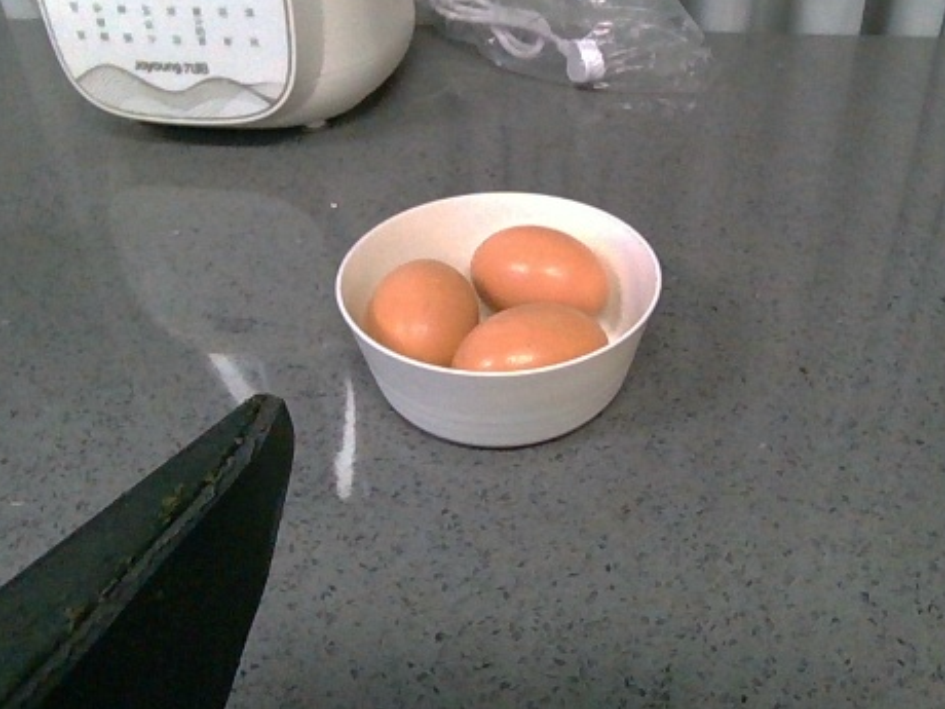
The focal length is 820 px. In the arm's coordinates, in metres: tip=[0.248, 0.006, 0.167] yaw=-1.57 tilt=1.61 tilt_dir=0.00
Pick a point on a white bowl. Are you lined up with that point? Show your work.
White bowl: pixel (500, 403)
Spot straight below the gripper: below the image
Offset right in the image ~ -0.024 m
Offset up in the image ~ 0.130 m
Image right, in the arm's axes = (cos(yaw), sin(yaw)) = (cos(-1.57), sin(-1.57)) = (0.001, -1.000)
Image up, in the arm's axes = (-sin(yaw), cos(yaw)) = (1.000, 0.001)
Move = offset right * image right + offset up * image up = -0.024 * (0.001, -1.000) + 0.130 * (1.000, 0.001) = (0.130, 0.024) m
Target = tip + move = (0.248, 0.006) + (0.130, 0.024) = (0.378, 0.030) m
Length of the move = sqrt(0.130**2 + 0.024**2) = 0.132 m
Lined up (within 0.02 m)? 0.132 >= 0.02, so no
